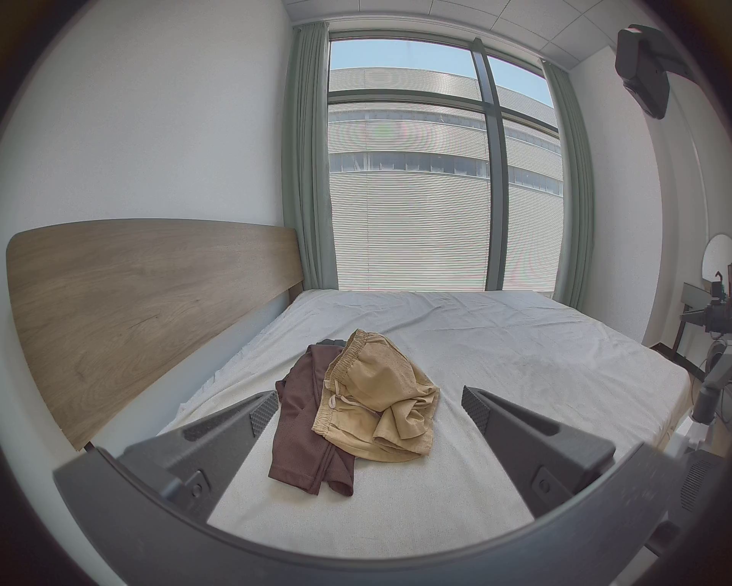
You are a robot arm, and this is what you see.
The point at (474,182) vs the point at (529,350): is the first one nearer the camera? Reply YES or NO. -> NO
what is distance of the point at (367,171) to the camera -> Around 5 ft
distance camera the point at (422,226) -> Around 5 ft
which is nearer, the point at (304,119) or the point at (488,248) -> The point at (304,119)
Between the point at (422,226) and the point at (474,182), how far is it? -> Around 2 ft
how far away is the point at (371,334) from the point at (367,171) -> Around 5 ft
how far apart the point at (529,350) and the point at (304,119) -> Around 6 ft
